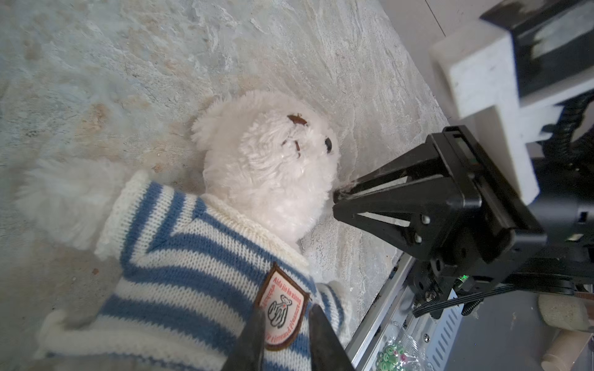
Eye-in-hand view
If you measured from the camera, would the point at (324, 127) or the chest badge seen at (281, 308) be closer? -> The chest badge seen at (281, 308).
Between the point at (65, 160) and the blue-and-white striped shirt seen at (179, 257), what's closest to the camera? -> The blue-and-white striped shirt seen at (179, 257).
How far is the chest badge seen at (281, 308) to the blue-and-white striped shirt seen at (179, 257)? No need to be exact. -> 61 millimetres.
What is the distance between the point at (510, 262) and the point at (95, 301), measured point to point? No need to be exact. -> 270 millimetres.
I'm wondering how far the point at (324, 127) is from the point at (316, 285). No need to be exact. -> 110 millimetres.
Do you think the point at (363, 55) or the point at (292, 259) is closer to the camera? -> The point at (292, 259).
Distance of the point at (363, 55) relative to the point at (292, 259)? No need to be exact. -> 389 millimetres.
i need the depth for the point at (316, 285)
No need to be exact. -> 152 millimetres.
